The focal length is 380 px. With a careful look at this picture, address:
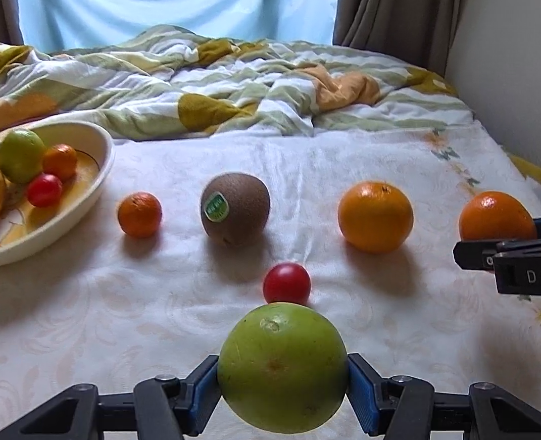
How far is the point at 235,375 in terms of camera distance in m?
0.12

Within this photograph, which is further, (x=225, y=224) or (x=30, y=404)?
(x=225, y=224)

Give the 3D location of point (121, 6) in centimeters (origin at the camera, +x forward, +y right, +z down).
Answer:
(124.7, -58.7, -87.5)

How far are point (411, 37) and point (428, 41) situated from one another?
0.223 ft

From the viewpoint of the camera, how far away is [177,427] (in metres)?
0.07

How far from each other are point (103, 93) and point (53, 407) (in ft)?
2.97

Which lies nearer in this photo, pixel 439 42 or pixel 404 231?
pixel 404 231

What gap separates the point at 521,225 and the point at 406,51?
4.448 feet

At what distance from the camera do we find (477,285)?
0.26m

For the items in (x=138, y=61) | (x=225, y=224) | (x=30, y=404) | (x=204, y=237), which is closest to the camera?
(x=30, y=404)

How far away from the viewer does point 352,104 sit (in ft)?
2.91

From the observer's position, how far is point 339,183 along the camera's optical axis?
0.34 meters

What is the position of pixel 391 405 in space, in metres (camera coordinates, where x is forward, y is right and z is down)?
(0.091, 0.034, 0.051)

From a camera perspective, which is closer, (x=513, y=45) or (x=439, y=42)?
(x=513, y=45)

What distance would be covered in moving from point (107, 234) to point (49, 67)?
0.75 m

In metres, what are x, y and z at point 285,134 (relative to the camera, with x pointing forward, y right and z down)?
(0.651, 0.025, -0.151)

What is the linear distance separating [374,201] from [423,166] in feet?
0.49

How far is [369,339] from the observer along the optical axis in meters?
0.23

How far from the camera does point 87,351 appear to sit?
8.15 inches

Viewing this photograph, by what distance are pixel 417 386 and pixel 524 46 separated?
1.14 metres

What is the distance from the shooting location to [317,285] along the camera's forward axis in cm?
25.4

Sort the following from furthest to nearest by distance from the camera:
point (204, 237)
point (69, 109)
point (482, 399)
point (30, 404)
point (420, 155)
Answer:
point (69, 109), point (420, 155), point (204, 237), point (30, 404), point (482, 399)

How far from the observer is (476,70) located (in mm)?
1071
